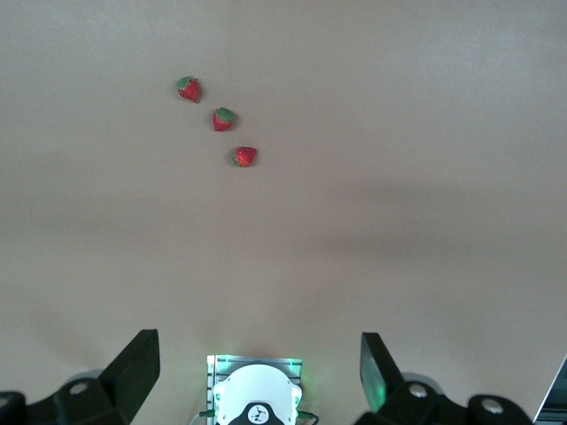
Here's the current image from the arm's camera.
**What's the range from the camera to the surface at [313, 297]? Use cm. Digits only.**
66.8

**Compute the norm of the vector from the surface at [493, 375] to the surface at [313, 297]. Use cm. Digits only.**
47.0

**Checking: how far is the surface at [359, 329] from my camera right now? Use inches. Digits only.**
27.6

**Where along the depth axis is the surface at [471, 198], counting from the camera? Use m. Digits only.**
0.608

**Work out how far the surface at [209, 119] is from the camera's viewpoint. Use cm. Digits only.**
54.1

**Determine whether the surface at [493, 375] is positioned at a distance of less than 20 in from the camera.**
no

